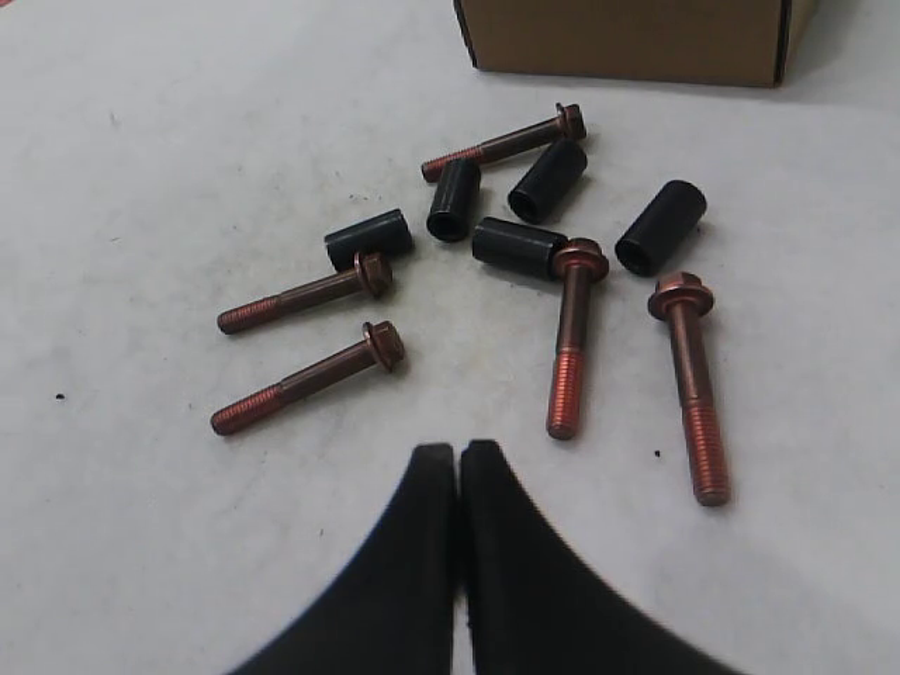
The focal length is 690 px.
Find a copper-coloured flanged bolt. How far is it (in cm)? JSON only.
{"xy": [370, 274], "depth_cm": 26.5}
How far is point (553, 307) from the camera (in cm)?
25.0
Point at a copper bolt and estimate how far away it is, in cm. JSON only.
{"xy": [567, 125], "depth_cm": 29.1}
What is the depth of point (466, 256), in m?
0.278
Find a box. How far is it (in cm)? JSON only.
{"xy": [682, 41], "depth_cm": 30.0}
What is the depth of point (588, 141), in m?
0.304
